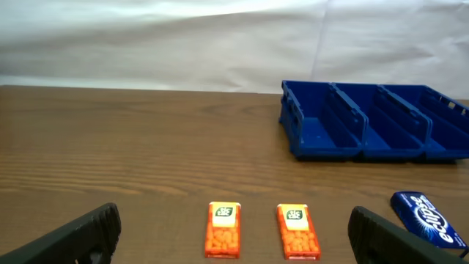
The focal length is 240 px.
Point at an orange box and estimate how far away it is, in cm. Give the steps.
Location: (302, 248)
Edges: (281, 235), (314, 229)
Size in the image = √((314 - 281)² + (235 - 229)²) = 34 px
True size ≈ 3.8 cm
Distance = focal length × true size / size in the image = 240 × 3.8 / 34 = 26.8 cm
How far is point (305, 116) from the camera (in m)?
0.504
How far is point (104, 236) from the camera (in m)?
0.090
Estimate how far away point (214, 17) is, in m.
0.524
